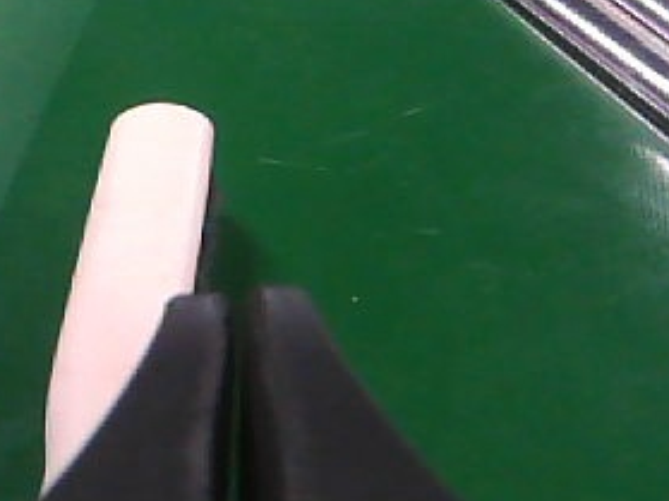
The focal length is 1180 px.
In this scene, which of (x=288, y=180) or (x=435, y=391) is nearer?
(x=435, y=391)

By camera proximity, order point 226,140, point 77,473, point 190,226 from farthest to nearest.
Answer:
point 226,140, point 190,226, point 77,473

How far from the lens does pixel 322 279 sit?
17.80 inches

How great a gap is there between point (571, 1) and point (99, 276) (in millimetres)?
314

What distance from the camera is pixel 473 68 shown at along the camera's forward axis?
0.542 m

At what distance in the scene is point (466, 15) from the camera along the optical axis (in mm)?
567

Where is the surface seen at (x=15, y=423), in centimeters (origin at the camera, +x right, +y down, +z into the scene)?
(-10.6, 5.7, 39.8)

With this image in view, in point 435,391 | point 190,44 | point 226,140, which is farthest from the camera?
point 190,44

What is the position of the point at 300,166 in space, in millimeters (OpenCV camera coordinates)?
(-14, -34, 490)

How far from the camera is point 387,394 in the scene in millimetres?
422

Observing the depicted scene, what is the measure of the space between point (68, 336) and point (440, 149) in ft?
0.665

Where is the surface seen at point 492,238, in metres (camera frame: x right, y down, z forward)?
(0.061, -0.005, 0.473)

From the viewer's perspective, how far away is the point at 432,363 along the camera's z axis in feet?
1.417

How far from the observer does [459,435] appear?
41.4 centimetres

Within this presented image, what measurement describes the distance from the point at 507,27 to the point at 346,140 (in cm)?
11.5

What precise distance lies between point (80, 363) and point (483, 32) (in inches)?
11.38

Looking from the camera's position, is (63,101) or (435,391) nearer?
(435,391)

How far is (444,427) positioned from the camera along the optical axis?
1.362ft

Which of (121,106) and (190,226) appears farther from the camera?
(121,106)

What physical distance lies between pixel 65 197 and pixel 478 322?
0.166 metres

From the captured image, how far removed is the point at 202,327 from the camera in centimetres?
10.7

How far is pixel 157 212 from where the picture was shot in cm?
39.0
